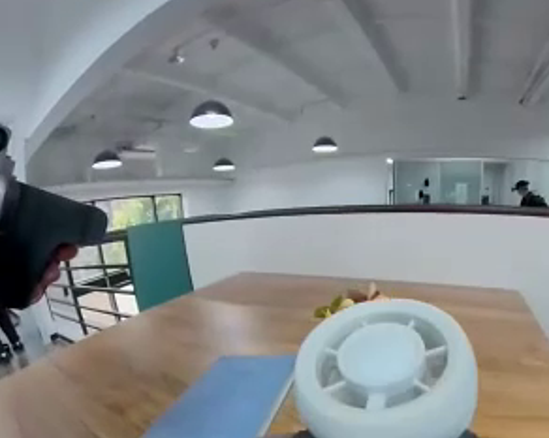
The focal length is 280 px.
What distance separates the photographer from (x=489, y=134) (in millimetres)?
4793

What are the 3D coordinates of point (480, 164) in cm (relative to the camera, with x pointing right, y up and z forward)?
(402.6, 137.6, 492.1)

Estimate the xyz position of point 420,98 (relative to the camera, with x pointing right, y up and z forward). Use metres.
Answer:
(2.819, 2.712, 5.527)

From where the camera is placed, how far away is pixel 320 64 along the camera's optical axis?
17.059 feet

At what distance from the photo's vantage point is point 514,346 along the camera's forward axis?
33.1 centimetres

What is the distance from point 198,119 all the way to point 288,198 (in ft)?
12.498

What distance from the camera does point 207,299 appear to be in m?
0.853

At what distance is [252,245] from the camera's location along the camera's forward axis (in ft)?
3.794

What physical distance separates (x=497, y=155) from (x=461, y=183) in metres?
0.970

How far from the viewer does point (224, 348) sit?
52.2 cm

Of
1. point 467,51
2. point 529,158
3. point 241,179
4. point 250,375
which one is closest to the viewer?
point 250,375

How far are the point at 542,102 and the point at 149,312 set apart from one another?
23.087ft

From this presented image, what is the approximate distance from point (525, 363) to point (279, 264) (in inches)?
35.10

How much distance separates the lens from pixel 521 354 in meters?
0.304

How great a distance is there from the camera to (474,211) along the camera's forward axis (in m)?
0.682

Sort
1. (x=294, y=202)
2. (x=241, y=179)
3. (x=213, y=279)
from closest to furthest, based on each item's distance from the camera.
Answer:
(x=213, y=279), (x=294, y=202), (x=241, y=179)

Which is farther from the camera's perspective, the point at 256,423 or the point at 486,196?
the point at 486,196

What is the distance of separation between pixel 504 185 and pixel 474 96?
198.4 cm

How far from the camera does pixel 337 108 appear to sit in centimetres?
649.7

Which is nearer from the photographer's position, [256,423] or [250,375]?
[256,423]

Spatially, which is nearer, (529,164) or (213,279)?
(213,279)

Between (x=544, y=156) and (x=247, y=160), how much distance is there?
22.781ft

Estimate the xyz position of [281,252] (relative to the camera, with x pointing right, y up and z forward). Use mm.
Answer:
(22, -123, 1082)
